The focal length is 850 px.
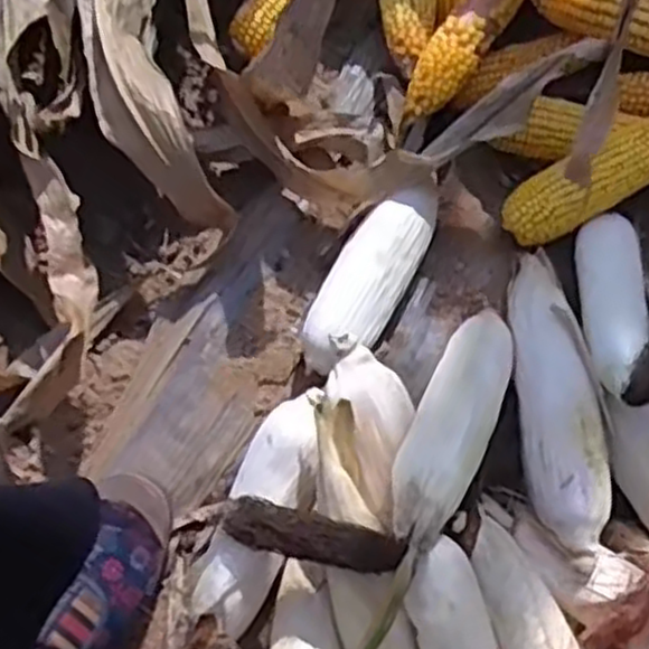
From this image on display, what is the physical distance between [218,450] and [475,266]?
10.41 inches

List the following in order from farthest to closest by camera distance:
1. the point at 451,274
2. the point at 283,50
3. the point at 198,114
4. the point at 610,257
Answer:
the point at 198,114 > the point at 451,274 > the point at 610,257 > the point at 283,50

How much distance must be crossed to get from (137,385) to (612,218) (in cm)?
41.7

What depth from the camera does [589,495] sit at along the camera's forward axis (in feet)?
1.965

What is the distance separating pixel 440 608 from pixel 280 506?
0.129m

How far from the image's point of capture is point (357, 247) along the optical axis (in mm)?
696

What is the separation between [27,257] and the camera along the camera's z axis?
763 millimetres

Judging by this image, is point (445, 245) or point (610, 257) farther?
point (445, 245)

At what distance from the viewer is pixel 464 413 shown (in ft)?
1.969

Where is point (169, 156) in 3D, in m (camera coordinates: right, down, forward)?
(-0.122, -0.132, 0.669)

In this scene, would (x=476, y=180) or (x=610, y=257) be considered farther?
(x=476, y=180)

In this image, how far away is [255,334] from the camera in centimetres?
71.0

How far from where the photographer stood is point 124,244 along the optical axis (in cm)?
79.2

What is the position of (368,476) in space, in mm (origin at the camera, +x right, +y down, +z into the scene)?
(32, 108, 611)

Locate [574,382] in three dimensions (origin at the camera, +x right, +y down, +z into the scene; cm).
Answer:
(18.3, 4.2, 61.6)

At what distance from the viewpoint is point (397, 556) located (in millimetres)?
556

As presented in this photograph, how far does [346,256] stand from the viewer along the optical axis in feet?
2.289

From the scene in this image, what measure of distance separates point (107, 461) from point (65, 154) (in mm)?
259

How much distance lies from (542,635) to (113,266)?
0.484 meters

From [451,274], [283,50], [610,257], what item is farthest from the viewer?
[451,274]

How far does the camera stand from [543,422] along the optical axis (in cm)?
61.2

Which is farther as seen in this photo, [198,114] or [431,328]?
[198,114]
